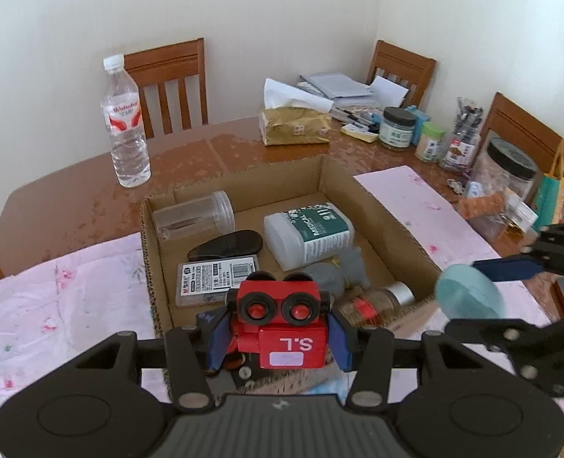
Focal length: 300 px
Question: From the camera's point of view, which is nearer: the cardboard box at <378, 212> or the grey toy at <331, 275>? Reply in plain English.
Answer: Looking at the cardboard box at <378, 212> and the grey toy at <331, 275>, what sits nearer the lens is the grey toy.

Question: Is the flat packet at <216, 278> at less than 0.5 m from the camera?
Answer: Yes

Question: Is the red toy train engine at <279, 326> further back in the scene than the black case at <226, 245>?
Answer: No

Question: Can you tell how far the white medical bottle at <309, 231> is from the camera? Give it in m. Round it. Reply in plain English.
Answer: Seen from the camera, the white medical bottle at <309, 231> lies at a depth of 0.29 m.

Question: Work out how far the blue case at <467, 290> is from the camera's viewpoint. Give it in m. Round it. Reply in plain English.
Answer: The estimated depth of the blue case at <467, 290> from the camera is 0.15 m.

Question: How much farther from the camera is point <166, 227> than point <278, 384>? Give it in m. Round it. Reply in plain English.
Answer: Measured from the camera, point <166, 227> sits behind point <278, 384> by 0.12 m.

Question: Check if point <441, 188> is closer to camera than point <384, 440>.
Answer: No

